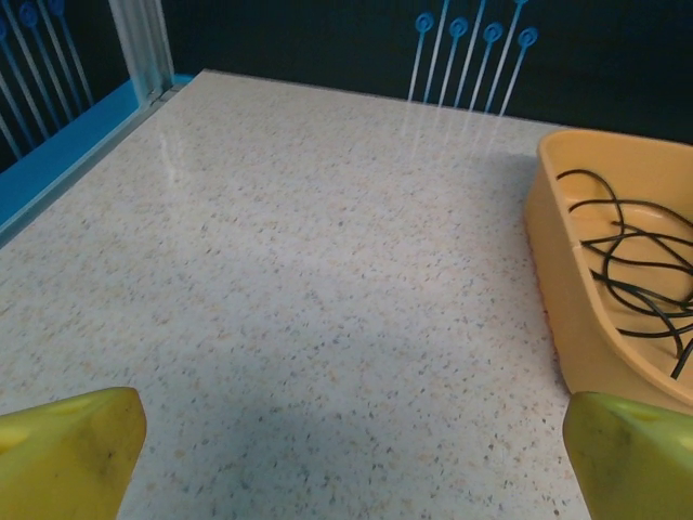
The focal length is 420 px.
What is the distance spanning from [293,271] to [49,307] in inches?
5.95

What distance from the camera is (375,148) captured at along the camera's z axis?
41.8 centimetres

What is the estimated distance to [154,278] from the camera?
0.277 meters

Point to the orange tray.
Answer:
(562, 293)

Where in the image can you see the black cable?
(639,260)

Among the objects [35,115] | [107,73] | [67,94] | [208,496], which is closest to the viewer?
[208,496]

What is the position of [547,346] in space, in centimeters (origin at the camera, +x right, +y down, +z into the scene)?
(12.6, 5.5, 26.4)

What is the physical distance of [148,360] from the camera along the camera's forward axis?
23.4cm

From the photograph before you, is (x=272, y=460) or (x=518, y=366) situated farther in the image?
(x=518, y=366)

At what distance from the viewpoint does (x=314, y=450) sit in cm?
20.7

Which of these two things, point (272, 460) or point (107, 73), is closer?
point (272, 460)

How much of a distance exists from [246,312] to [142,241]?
0.103 m

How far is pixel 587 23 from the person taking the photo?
1.398 feet

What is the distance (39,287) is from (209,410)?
0.145 meters

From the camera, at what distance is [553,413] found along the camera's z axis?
0.758 ft

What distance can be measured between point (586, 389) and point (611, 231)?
18.4cm

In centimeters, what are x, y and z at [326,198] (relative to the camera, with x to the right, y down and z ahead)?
(-1.7, -5.1, 35.4)

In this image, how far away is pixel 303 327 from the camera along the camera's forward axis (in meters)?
0.259

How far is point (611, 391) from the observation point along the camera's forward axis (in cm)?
20.3
